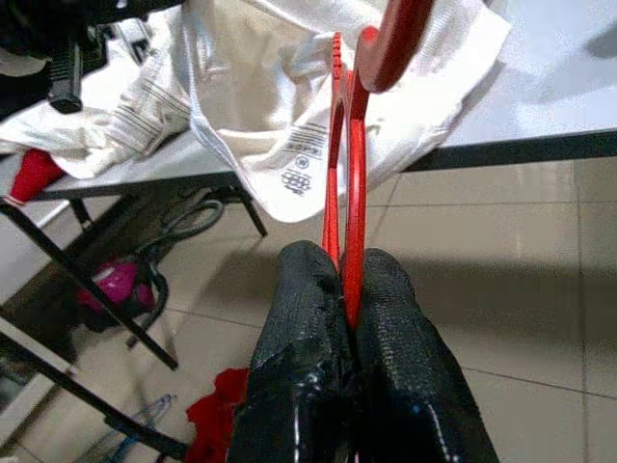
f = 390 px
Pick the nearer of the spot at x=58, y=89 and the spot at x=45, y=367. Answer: The spot at x=58, y=89
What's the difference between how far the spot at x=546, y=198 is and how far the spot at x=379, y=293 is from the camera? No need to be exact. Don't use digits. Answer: Ninety-seven centimetres
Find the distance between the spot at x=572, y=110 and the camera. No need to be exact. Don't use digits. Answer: Twenty-two centimetres
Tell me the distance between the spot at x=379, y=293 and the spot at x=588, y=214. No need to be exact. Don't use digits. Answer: One hundred eleven centimetres
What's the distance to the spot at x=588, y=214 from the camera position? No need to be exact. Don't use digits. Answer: Ninety-five centimetres
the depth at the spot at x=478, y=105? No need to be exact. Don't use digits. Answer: Twenty-five centimetres
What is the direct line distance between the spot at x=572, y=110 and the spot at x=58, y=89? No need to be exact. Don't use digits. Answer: Twenty-eight centimetres
